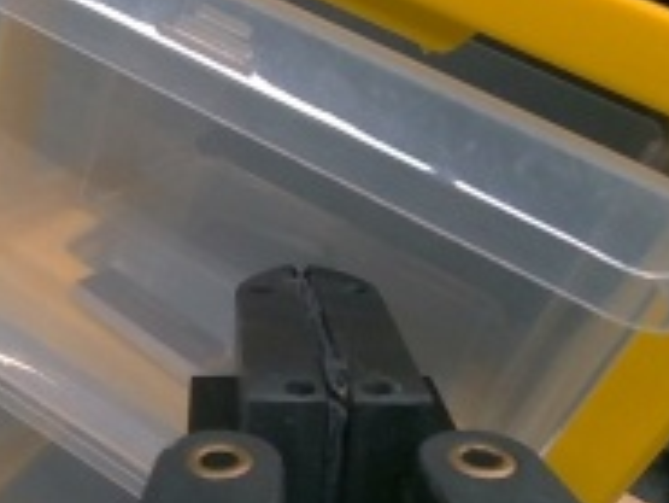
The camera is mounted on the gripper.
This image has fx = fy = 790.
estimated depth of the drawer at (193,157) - 134 millimeters.
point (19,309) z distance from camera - 162 millimeters.
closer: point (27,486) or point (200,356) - Point (200,356).
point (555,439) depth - 109 millimeters.
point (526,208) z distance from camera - 86 millimeters.
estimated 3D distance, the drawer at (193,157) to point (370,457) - 70 millimeters.
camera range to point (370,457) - 82 millimeters.
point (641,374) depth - 121 millimeters.
